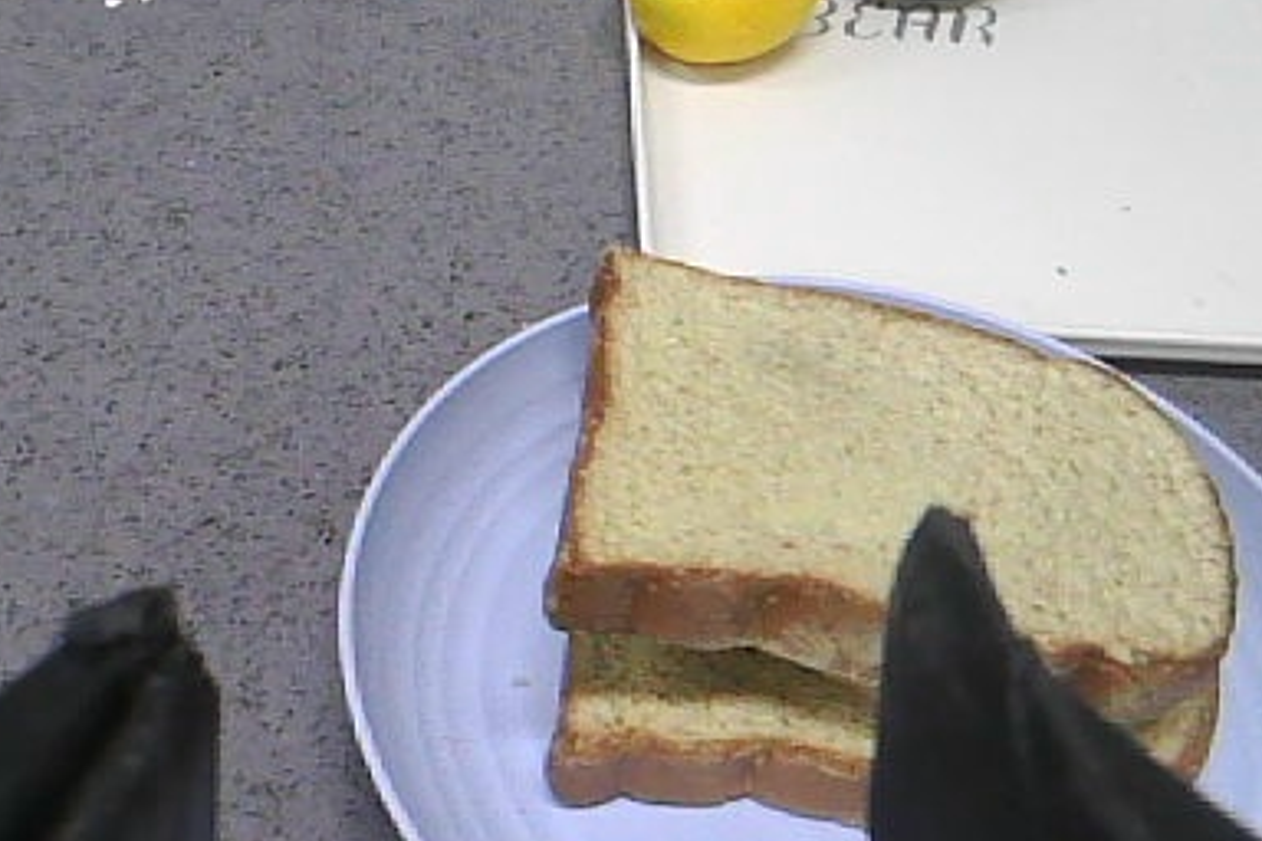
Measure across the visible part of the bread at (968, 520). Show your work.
Physical size ≈ 14.2 cm
Opposite edges: (578, 440), (1235, 576)
Size in the image = √((1235 − 578)² + (576 − 440)²) = 671 px
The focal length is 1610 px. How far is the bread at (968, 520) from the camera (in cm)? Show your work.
Distance from the camera = focal length × physical size / size in the image = 1610 × 14.2 / 671 = 34.1 cm
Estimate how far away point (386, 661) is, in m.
0.340
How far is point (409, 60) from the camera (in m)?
0.557
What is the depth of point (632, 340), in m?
0.365
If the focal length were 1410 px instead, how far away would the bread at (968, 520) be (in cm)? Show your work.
Distance from the camera = focal length × physical size / size in the image = 1410 × 14.2 / 671 = 29.8 cm
